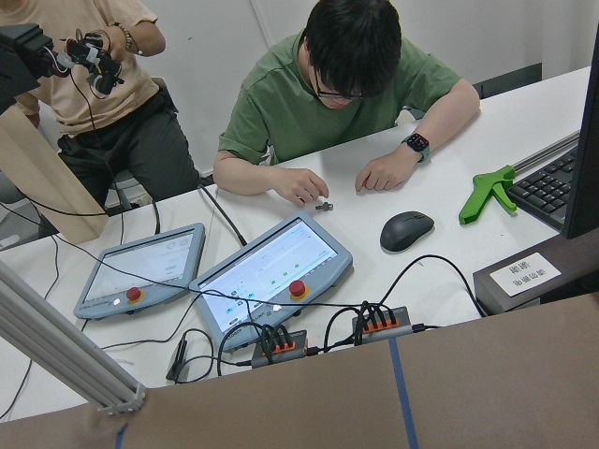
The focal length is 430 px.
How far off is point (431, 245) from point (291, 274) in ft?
0.883

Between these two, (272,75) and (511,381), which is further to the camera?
(272,75)

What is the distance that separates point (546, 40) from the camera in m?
1.956

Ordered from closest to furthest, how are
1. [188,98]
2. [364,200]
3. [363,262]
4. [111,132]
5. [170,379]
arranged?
[170,379]
[363,262]
[364,200]
[111,132]
[188,98]

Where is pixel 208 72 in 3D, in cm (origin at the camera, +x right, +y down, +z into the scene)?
(-47.5, -77.6, 222.8)

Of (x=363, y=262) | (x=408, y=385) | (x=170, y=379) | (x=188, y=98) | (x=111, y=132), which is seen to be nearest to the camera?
(x=408, y=385)

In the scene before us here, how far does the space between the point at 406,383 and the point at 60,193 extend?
1027mm

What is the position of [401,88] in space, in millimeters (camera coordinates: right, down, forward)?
(250, -336, 1079)

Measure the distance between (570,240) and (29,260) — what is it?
1.361 meters

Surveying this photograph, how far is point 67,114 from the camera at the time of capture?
142.3 cm

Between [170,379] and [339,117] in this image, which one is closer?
[170,379]

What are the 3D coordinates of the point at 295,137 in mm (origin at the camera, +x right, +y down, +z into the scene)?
(-14, -226, 1147)

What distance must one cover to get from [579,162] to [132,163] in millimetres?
1314

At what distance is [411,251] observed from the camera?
0.813 meters

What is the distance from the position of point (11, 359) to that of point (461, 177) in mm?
1076

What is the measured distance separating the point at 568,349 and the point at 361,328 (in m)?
0.264

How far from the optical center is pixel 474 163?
929 millimetres

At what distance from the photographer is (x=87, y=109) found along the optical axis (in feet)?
4.660

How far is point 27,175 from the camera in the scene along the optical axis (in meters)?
1.102

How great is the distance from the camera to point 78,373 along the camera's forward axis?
55.7 centimetres

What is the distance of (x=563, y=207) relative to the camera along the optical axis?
0.744 meters

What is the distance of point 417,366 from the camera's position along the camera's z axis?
1.755 feet

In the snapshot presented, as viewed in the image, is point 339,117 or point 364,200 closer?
point 364,200
